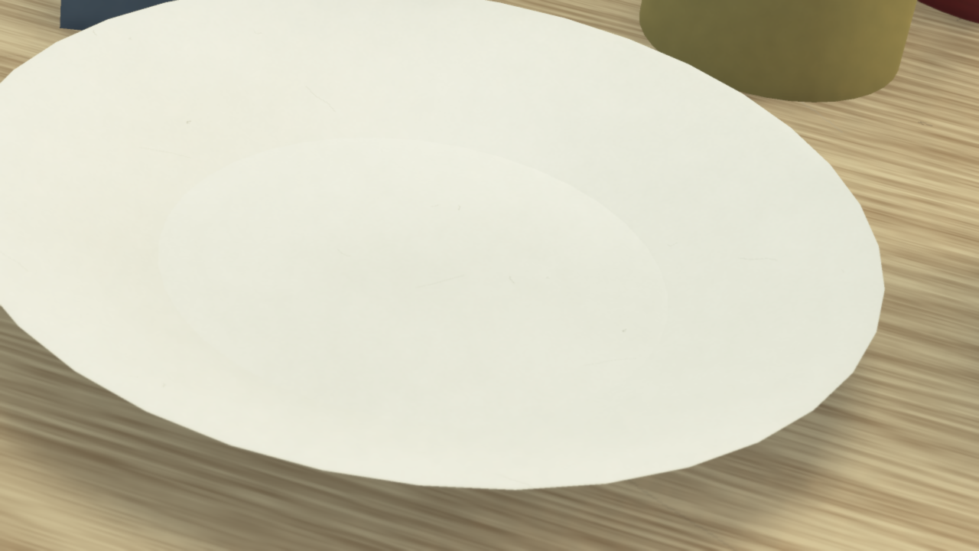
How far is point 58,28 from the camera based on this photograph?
46.7 cm

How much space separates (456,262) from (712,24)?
0.350ft

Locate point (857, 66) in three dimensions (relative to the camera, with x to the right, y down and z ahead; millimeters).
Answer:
(79, -45, 485)

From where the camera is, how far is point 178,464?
352 mm

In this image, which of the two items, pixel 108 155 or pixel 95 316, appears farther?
pixel 108 155

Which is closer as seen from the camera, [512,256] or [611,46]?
[512,256]

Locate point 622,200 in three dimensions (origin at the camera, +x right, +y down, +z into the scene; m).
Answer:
(0.026, -0.014, 0.429)

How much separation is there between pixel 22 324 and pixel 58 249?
3.2 centimetres

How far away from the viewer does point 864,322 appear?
1.243 feet

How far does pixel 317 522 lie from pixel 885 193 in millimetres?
164

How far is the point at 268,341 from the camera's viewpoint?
1.235 feet

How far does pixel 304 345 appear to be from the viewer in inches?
14.84

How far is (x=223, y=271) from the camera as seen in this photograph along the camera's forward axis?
39.2cm

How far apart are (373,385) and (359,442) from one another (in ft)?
0.100

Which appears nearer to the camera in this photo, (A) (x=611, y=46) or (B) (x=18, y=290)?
(B) (x=18, y=290)

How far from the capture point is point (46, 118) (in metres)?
0.404

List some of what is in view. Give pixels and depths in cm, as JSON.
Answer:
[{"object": "plate", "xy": [427, 239], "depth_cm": 41.0}]

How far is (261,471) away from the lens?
354 mm
